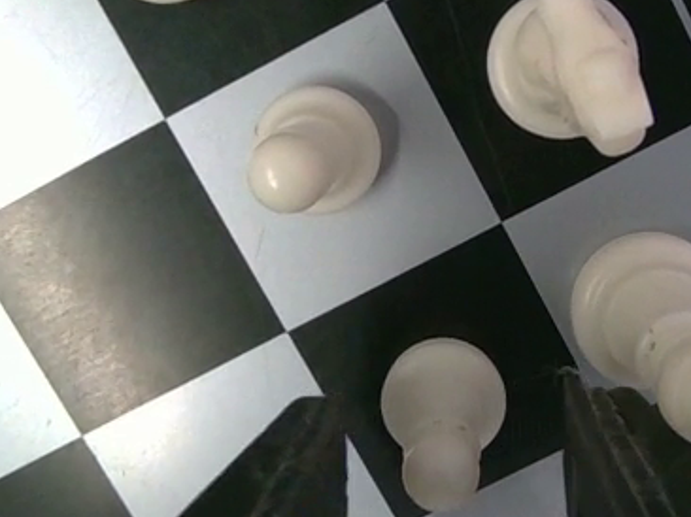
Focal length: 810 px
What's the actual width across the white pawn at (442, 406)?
1.5 cm
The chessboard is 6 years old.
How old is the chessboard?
The chessboard is 6 years old.
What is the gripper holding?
The gripper doesn't appear to be holding anything; its fingers are open.
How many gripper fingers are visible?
Two fingers
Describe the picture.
White chess pieces stand on a black and white checkered board, seen from above with dark gripper fingers at the bottom edge.
